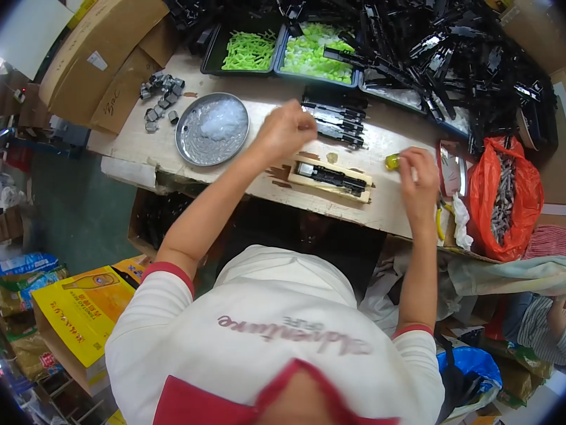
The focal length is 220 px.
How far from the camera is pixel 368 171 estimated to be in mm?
367

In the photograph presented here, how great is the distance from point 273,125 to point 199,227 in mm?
169

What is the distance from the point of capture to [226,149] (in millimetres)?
379

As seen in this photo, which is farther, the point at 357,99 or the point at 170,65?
the point at 170,65

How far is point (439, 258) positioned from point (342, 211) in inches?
22.52

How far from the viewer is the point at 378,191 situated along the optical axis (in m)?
0.367

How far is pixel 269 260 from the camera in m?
0.402

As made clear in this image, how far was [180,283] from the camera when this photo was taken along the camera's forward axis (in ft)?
0.762

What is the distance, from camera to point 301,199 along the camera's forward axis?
37.1 cm

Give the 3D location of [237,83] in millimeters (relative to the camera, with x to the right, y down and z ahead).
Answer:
(-94, -263, 385)

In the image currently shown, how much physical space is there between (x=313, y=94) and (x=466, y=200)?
1.274ft

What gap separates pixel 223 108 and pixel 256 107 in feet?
0.207

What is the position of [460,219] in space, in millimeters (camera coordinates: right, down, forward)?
(341, 17, 316)

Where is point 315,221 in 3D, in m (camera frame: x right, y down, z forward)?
(0.089, 0.025, 0.602)

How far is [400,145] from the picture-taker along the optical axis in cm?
36.3

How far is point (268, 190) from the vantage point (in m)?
0.375

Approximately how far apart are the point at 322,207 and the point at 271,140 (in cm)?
16.1

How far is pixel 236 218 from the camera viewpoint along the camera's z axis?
56.6 cm

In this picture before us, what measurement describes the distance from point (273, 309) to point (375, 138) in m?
0.336
